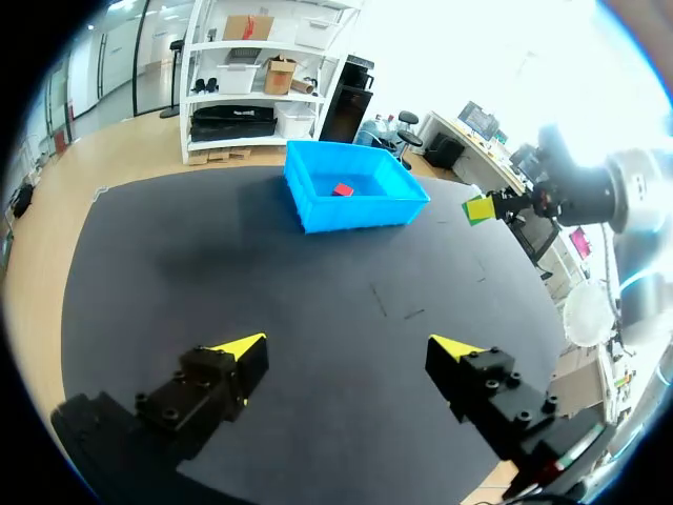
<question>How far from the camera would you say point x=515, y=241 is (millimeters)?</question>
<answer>632 mm</answer>
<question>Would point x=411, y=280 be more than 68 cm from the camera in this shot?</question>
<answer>No</answer>
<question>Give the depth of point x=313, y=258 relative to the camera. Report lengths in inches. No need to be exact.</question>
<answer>12 in</answer>
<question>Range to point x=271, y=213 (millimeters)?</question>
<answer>328 mm</answer>
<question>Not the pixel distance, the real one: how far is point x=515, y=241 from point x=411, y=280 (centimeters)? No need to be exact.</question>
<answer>60 cm</answer>
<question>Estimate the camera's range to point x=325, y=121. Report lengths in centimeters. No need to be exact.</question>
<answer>171 cm</answer>
